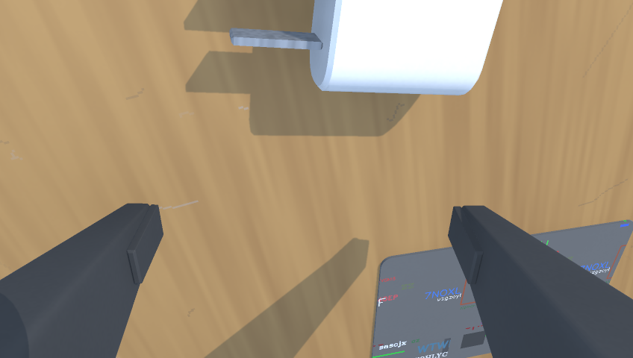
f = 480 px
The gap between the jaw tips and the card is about 6.8 centimetres.
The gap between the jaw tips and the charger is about 4.3 centimetres.
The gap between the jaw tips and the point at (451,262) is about 5.8 centimetres.
